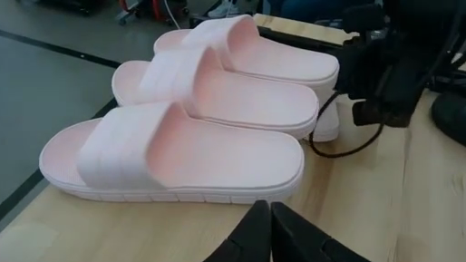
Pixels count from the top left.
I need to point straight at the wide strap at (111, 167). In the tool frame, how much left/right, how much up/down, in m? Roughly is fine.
The gripper should go 0.12 m to the left and 0.03 m down.
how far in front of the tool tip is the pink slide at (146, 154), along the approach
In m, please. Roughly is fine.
Approx. 0.14 m.
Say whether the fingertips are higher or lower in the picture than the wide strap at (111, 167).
The fingertips are lower in the picture.
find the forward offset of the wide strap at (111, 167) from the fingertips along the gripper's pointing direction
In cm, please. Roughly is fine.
The wide strap at (111, 167) is 13 cm ahead.
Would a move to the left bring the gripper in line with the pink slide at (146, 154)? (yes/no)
yes
